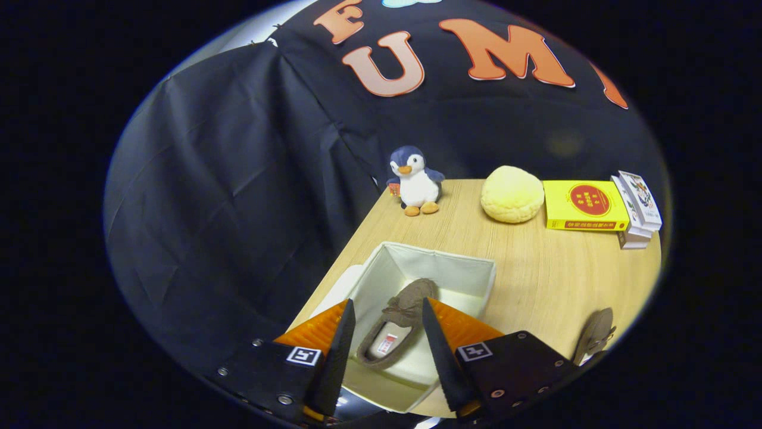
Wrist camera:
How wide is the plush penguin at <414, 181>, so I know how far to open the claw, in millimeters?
154

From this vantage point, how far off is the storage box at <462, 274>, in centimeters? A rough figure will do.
28

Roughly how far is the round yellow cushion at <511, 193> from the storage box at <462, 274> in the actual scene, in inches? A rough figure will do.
10

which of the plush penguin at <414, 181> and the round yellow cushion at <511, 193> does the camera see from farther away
plush penguin

